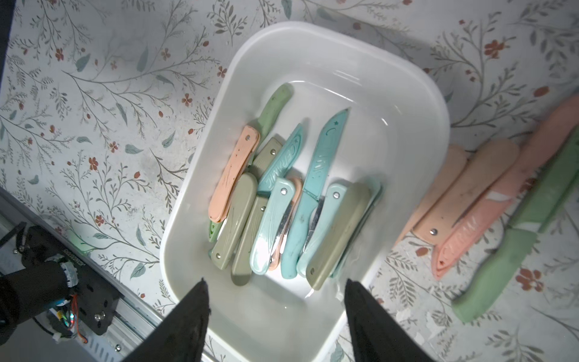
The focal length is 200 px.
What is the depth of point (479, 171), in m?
0.167
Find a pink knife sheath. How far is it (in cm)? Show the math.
Position in the image: (248, 141)
Endpoints: (212, 221), (253, 128)
Apparent size = √((253 − 212)² + (221 − 128)²) = 102 px
Real size ≈ 9.8 cm
Depth = focal length × real size / apparent size = 200 × 9.8 / 102 = 19.2 cm
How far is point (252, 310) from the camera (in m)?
0.192
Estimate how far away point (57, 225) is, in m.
0.318
